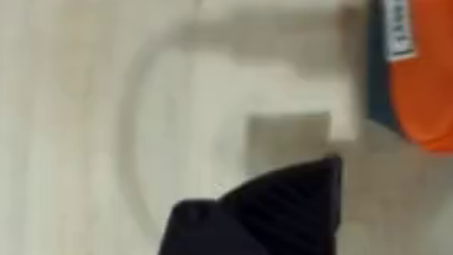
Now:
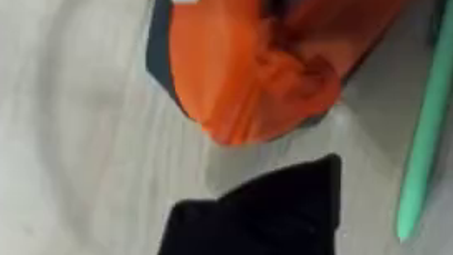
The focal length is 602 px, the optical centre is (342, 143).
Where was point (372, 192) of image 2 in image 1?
out of view
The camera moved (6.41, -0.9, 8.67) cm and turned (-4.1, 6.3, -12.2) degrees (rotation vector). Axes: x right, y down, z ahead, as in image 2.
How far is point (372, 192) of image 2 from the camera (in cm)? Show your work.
In image 1: out of view, so can't triangulate
Estimated depth ≈ 27.2 cm
